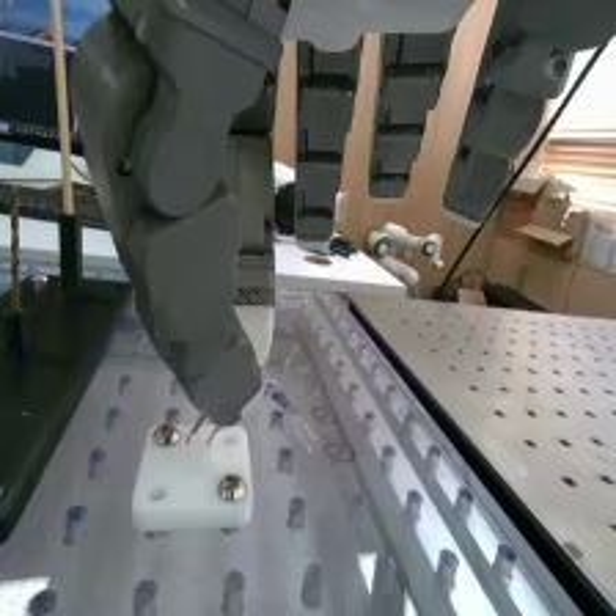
[request] A puck slides from the paper clip horizontally toward the right border of the image. Will it go over the image's central vertical line?
A: no
B: yes
[reply] B
[request] If you kept only the pixel columns with index above width / 2, would the white block located at (180, 515) still be visible?
A: no
B: yes
[reply] A
[request] Does a rightward nudge carry the paper clip away from the centre or toward the centre of the image?
A: away from the centre
B: toward the centre
[reply] B
